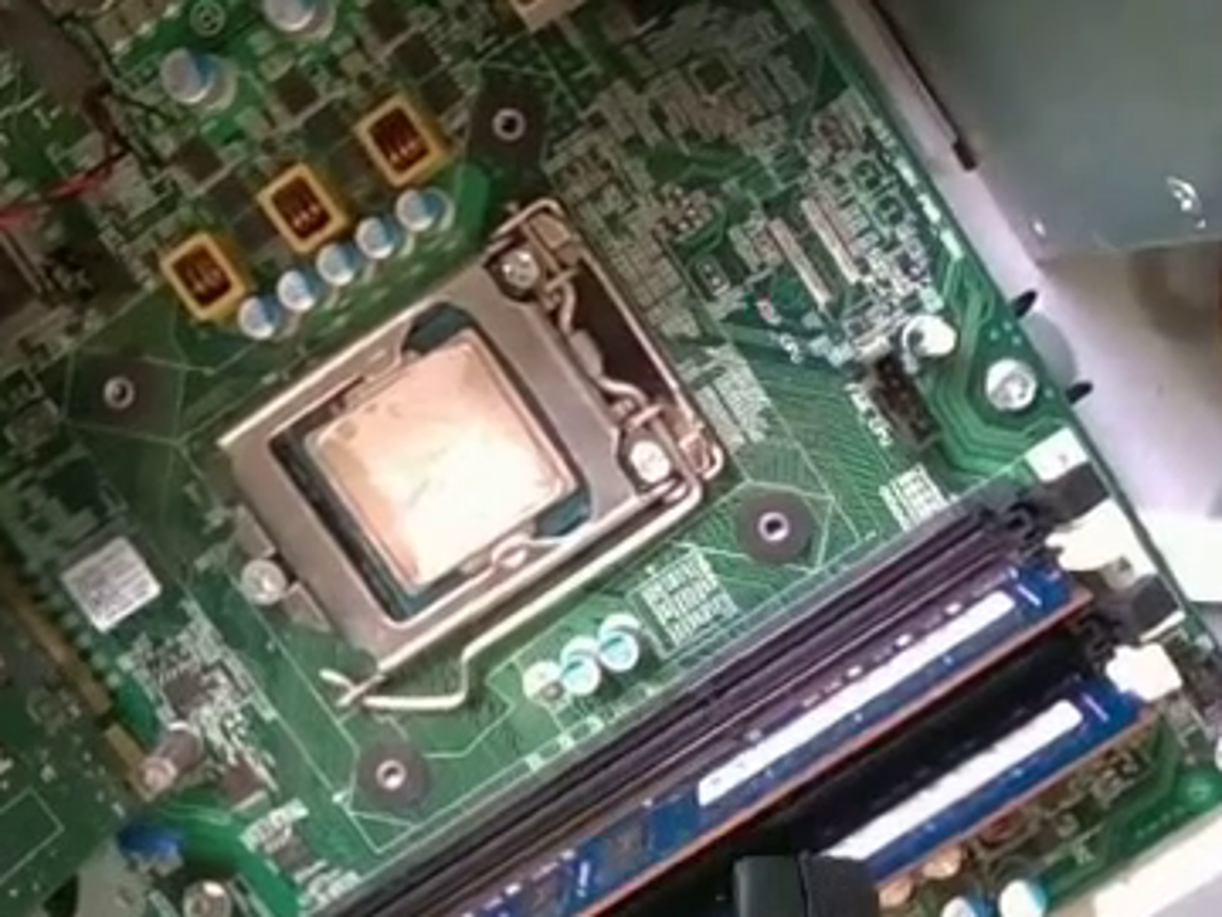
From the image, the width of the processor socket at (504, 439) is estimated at 6.7 centimeters.
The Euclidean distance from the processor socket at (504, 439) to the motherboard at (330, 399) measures 2.8 centimeters.
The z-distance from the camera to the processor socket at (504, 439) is 20.8 centimeters.
